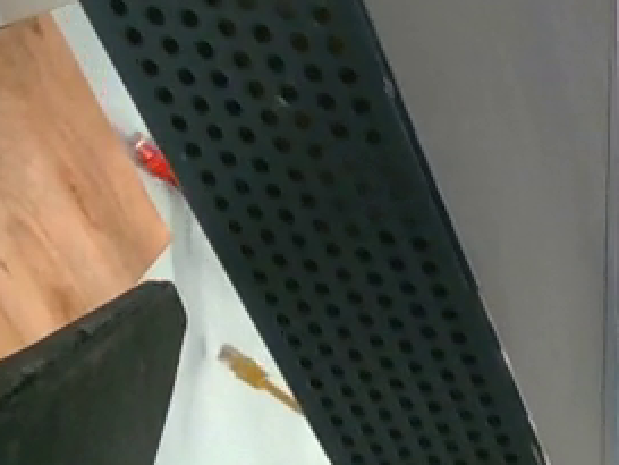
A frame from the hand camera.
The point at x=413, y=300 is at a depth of 0.15 meters.
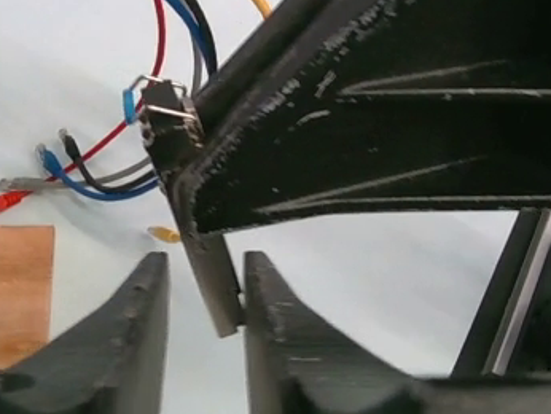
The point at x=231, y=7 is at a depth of 0.70 meters.
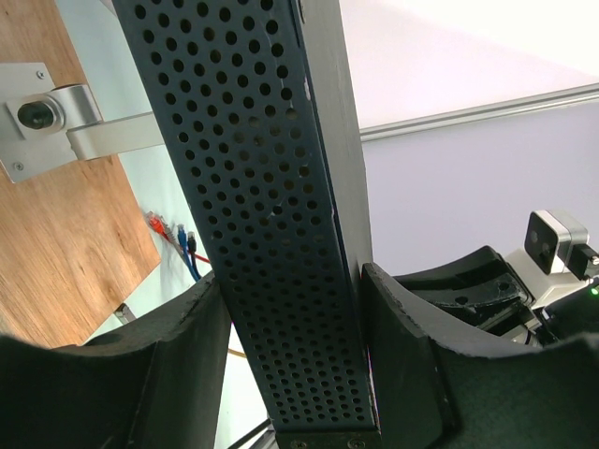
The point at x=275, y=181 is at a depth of 0.10 meters.
